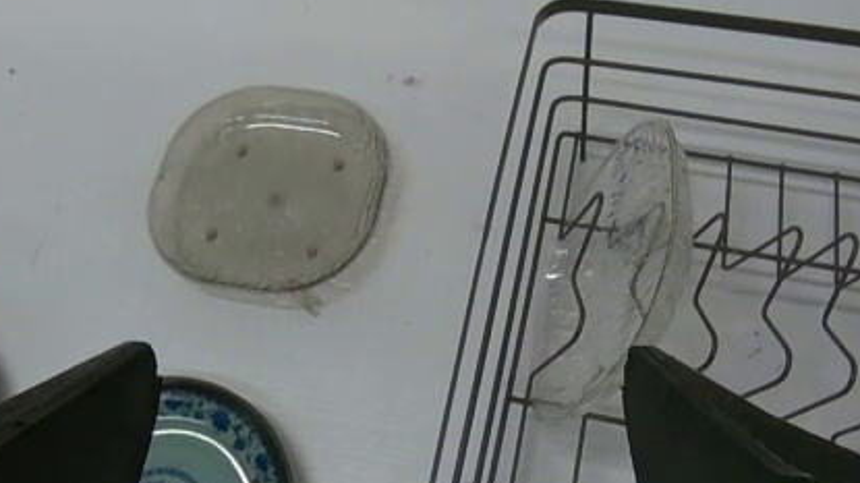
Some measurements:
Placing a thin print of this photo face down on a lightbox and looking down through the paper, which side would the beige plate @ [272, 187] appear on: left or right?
right

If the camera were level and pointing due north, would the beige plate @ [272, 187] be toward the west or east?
west

